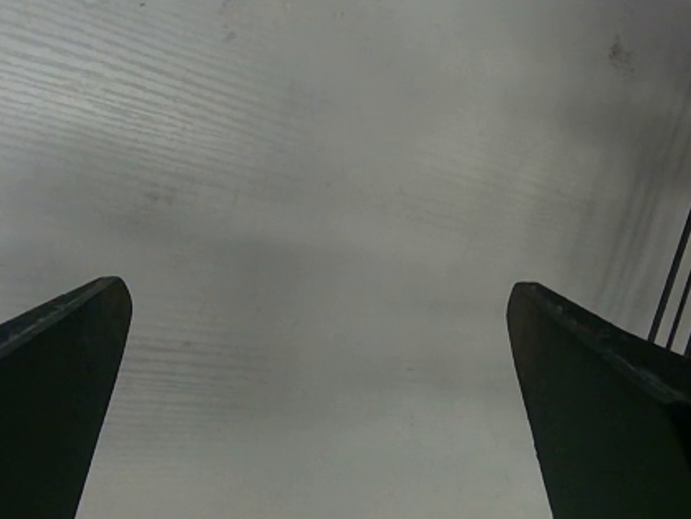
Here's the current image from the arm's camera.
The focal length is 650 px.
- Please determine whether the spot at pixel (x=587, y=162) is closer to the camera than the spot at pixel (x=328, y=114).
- No
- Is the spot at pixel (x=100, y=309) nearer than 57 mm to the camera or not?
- No
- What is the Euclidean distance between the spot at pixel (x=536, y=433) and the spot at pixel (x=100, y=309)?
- ~93 mm
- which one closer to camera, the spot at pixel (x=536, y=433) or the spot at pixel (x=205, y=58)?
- The spot at pixel (x=536, y=433)
